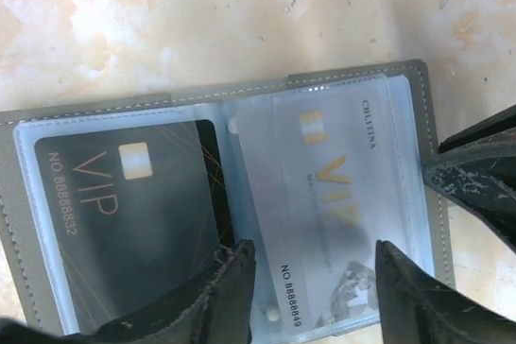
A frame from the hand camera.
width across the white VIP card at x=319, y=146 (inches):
2.2
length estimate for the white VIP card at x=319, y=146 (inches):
3.4
